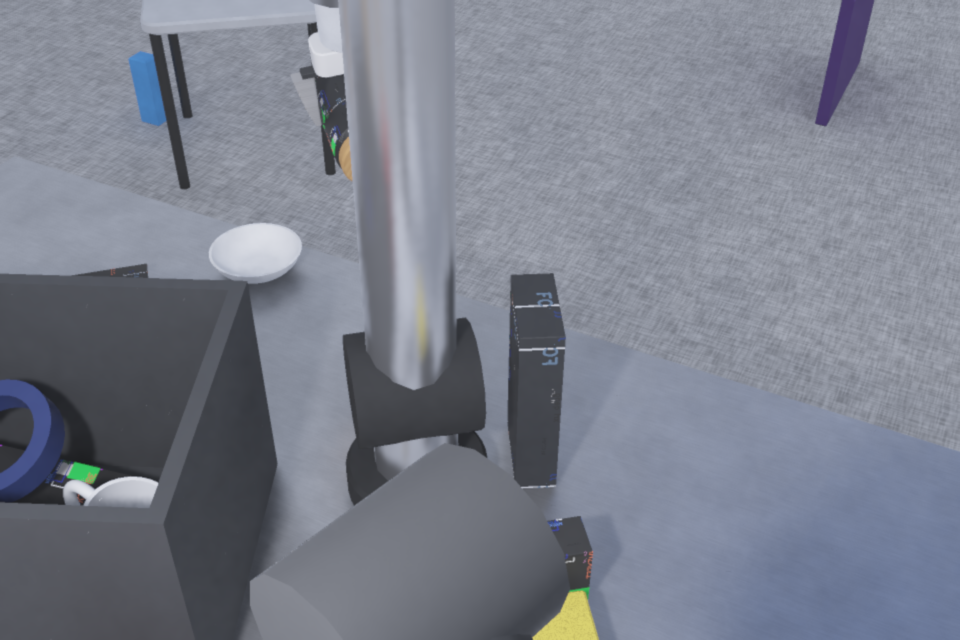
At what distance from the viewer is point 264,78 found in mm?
3369

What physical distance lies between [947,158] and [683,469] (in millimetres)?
2310

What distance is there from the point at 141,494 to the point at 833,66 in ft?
8.559

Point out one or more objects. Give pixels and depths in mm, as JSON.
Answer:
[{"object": "box", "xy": [535, 379], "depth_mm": 947}]

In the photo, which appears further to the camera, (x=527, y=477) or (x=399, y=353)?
(x=527, y=477)

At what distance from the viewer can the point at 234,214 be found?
280.0cm

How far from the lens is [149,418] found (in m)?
1.010

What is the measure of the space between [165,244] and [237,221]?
1.465 meters

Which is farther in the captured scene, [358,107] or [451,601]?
[358,107]

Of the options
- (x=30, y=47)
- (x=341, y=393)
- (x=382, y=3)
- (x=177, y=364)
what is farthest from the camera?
(x=30, y=47)

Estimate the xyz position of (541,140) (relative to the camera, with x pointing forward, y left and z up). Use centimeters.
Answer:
(308.5, -17.1, 50.0)

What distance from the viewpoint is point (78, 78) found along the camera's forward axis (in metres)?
3.368

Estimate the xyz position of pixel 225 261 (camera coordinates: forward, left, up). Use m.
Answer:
(1.294, 0.297, 0.068)

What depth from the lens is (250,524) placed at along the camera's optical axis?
3.139ft

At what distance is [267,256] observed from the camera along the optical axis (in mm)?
1311

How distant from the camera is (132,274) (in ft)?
4.083

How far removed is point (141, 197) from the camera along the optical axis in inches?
55.78
